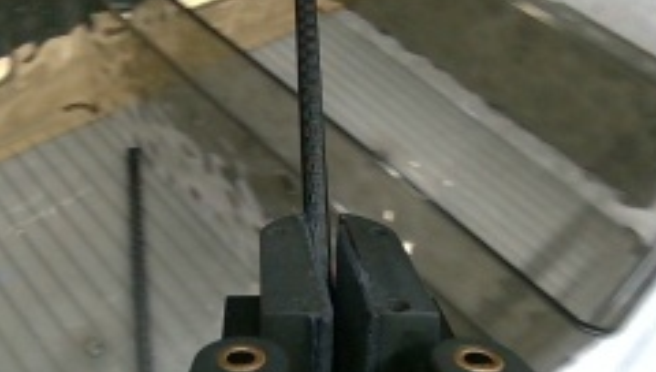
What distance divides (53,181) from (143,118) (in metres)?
0.05

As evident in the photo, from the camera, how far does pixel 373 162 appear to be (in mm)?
224

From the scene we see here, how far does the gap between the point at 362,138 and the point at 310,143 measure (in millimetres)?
235

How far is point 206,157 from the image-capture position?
250 mm

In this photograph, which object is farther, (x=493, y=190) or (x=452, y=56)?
(x=452, y=56)

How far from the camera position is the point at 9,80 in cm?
26.8

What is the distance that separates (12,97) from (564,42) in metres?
0.28

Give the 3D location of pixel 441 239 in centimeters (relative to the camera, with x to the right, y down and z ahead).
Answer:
(4.0, 1.9, 21.6)

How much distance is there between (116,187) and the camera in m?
0.28

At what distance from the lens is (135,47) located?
10.08 inches

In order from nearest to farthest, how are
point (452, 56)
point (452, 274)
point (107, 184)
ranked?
point (452, 274) → point (107, 184) → point (452, 56)

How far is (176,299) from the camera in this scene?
0.25 meters

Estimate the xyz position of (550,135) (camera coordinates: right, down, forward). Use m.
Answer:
(0.125, -0.028, 0.351)

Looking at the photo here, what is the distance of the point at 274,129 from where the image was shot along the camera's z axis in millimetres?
245

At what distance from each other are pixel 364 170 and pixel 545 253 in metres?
0.13

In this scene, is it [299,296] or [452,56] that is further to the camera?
[452,56]

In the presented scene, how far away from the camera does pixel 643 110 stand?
1.014ft

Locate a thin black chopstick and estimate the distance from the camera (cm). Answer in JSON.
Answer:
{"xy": [310, 105], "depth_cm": 11.5}
